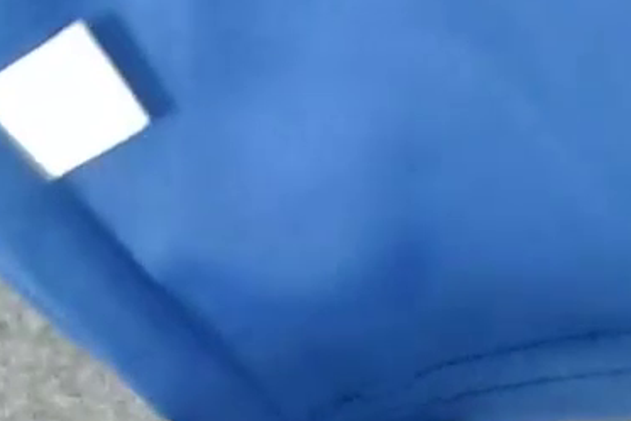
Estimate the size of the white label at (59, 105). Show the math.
Actual size ≈ 1.6 cm
Edges: (25, 55), (95, 158)
Size in pixels = √((95 − 25)² + (158 − 55)²) = 125 px
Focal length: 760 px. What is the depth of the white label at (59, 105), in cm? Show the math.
Depth = focal length × actual size / size in pixels = 760 × 1.6 / 125 = 9.7 cm
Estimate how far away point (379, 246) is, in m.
0.109
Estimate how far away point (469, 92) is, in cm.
9.3
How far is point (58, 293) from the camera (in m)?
0.120
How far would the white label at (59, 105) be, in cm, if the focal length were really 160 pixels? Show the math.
Depth = focal length × actual size / size in pixels = 160 × 1.6 / 125 = 2.0 cm
